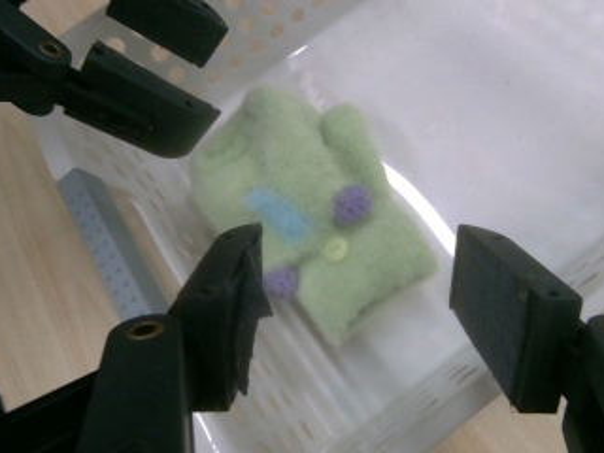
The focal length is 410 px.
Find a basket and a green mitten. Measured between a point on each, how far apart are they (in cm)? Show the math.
Basket: pixel (538, 104), depth ≈ 21.1 cm
Green mitten: pixel (285, 170), depth ≈ 16.1 cm
Difference in the image plane ≈ 13.3 cm
Depth difference = 21.1 − 16.1 = 5.0 cm
Distance = √(difference in the image plane² + depth difference²) = √(13.3² + 5.0²) = 14.2 cm
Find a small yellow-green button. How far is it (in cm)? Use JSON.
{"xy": [336, 248], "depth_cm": 17.0}
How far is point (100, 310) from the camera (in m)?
0.224
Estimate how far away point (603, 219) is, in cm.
18.8
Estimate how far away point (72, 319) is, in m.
0.226
